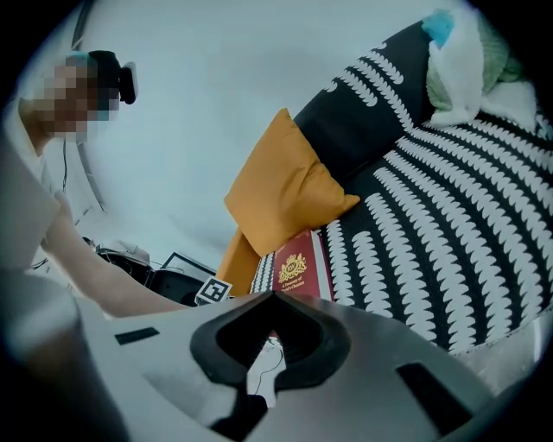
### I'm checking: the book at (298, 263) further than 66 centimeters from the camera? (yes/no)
No

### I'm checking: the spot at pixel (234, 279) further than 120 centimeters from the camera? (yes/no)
No

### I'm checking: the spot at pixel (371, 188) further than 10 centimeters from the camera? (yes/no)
Yes

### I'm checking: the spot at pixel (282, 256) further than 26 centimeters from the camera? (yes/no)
Yes

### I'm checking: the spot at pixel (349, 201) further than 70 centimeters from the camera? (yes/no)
No

